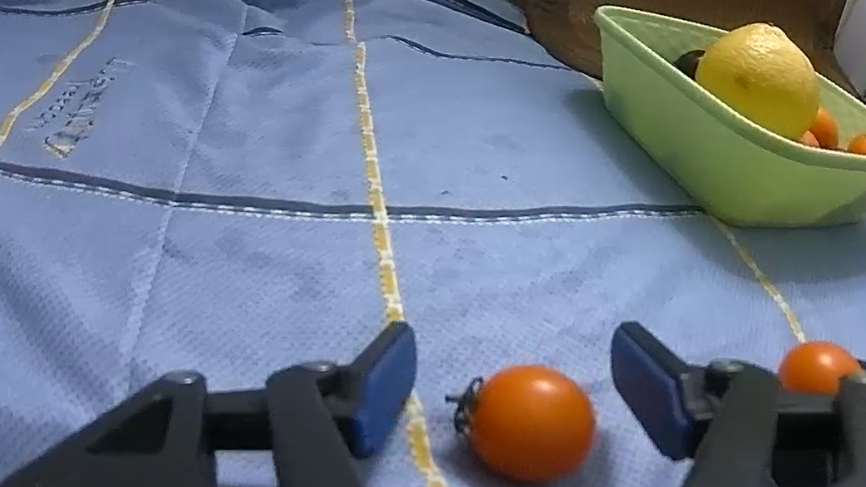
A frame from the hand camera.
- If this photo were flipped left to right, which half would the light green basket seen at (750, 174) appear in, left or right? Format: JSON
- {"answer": "left"}
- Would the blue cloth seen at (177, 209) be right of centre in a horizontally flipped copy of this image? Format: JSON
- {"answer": "yes"}
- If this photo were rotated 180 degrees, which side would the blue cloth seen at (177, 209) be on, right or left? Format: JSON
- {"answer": "right"}
